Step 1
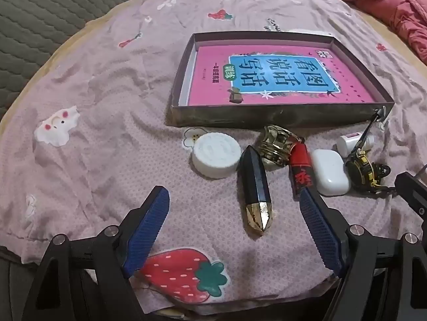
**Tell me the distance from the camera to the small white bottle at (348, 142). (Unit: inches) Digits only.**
8.6

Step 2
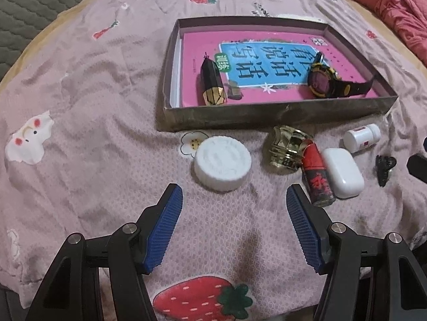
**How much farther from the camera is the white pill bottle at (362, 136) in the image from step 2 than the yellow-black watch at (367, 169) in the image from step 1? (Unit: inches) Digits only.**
1.2

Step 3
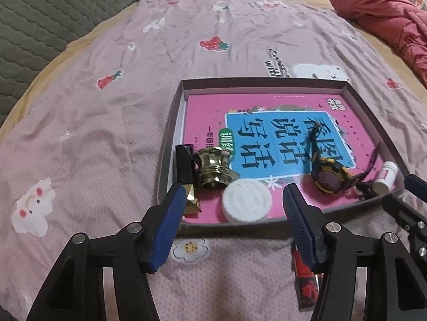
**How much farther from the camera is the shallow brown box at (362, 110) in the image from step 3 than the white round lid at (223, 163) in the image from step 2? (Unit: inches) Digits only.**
5.2

